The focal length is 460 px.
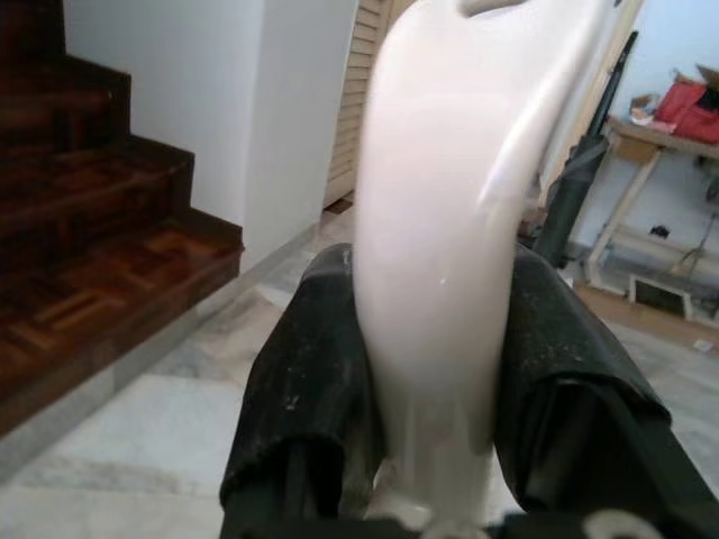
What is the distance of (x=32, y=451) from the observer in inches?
33.44

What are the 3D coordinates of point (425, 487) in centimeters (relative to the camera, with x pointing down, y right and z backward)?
(3.7, 1.0, -7.4)

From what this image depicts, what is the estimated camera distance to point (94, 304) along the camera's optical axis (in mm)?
963

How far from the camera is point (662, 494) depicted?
0.076 meters

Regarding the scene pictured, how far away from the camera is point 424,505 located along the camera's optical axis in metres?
0.075

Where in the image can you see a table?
(664,136)

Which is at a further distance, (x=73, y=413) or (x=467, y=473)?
(x=73, y=413)

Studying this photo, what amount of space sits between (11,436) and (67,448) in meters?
0.108

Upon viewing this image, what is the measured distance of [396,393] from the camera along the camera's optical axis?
0.065 metres

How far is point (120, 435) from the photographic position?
92.2 centimetres

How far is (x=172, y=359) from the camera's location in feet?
3.713

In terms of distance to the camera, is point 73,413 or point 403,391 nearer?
point 403,391

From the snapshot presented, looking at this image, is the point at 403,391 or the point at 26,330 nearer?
the point at 403,391

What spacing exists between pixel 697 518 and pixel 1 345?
41.07 inches

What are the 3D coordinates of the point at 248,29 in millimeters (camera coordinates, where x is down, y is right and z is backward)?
(-534, -257, -1043)

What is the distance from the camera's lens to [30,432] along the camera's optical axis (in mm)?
831

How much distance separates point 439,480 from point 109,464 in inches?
39.58

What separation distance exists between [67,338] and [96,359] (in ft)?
0.225
